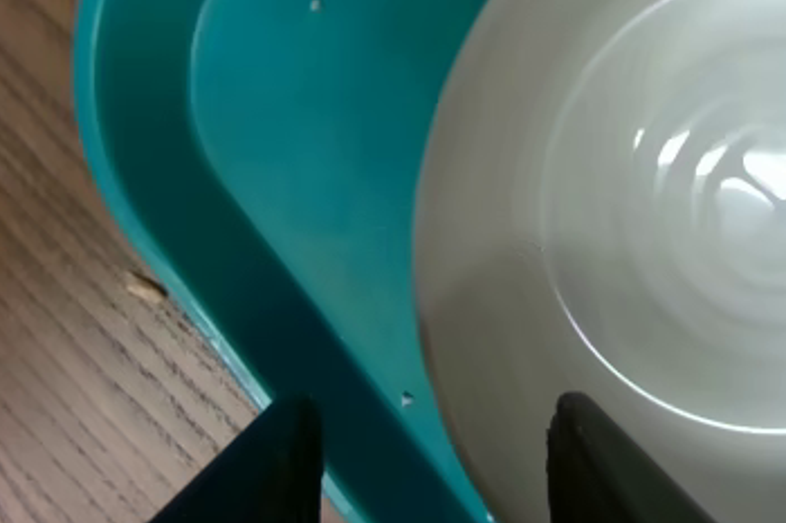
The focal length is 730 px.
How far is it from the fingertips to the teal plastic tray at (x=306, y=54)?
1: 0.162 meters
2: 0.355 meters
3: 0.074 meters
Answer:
3
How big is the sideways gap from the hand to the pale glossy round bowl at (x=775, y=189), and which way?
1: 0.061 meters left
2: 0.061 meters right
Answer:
2
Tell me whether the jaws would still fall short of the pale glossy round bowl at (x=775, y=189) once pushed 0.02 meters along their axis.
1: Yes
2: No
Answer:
1
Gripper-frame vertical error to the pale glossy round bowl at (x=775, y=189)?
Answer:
0.013 meters up
